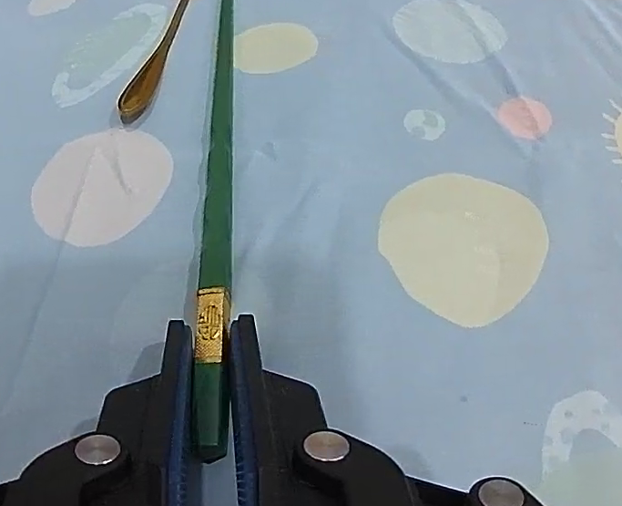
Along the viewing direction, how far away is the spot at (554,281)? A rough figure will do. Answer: Roughly 5 in.
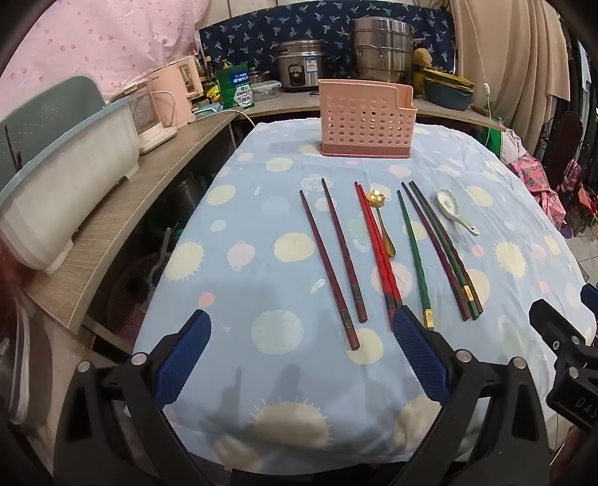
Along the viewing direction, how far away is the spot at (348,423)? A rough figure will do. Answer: Roughly 5 in.
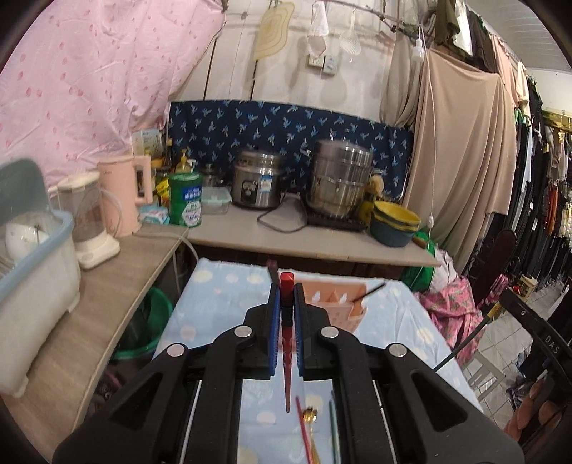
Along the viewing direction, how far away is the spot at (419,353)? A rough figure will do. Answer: Roughly 16 in.
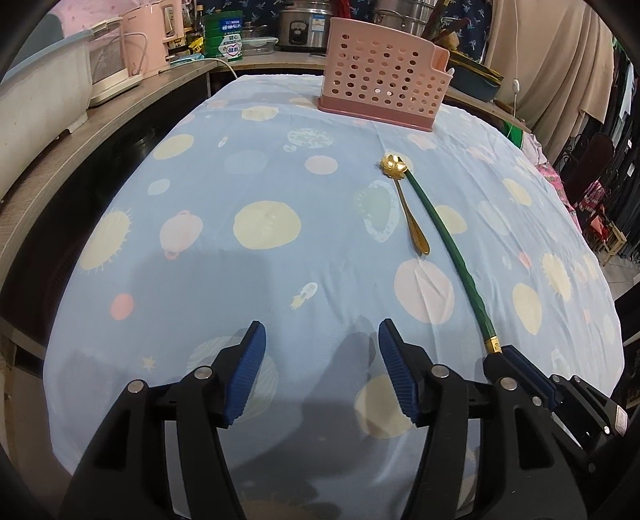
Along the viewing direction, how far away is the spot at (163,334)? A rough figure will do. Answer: Roughly 5 in.
